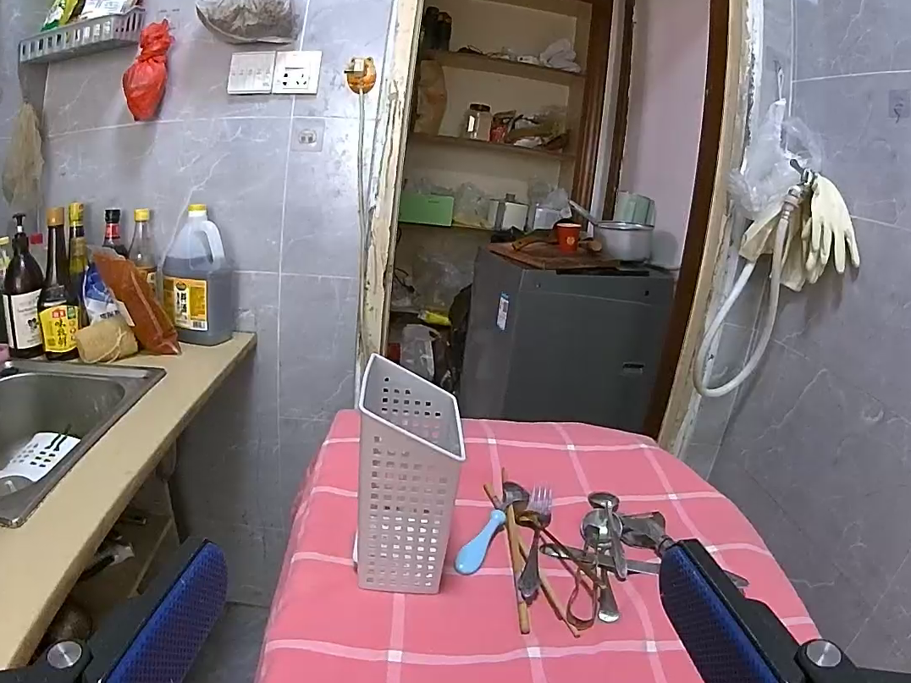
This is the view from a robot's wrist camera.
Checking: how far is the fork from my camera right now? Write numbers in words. Fifty-eight centimetres
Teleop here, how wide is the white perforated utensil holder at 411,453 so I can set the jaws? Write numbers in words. Eight centimetres
